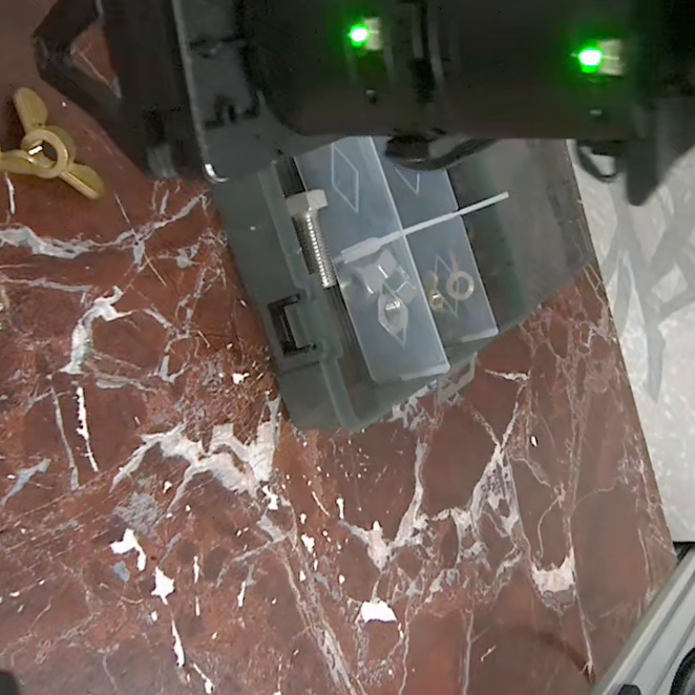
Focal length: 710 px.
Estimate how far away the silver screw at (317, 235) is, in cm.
36.6
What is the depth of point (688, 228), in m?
0.689
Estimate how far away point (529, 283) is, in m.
0.511
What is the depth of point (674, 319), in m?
0.710
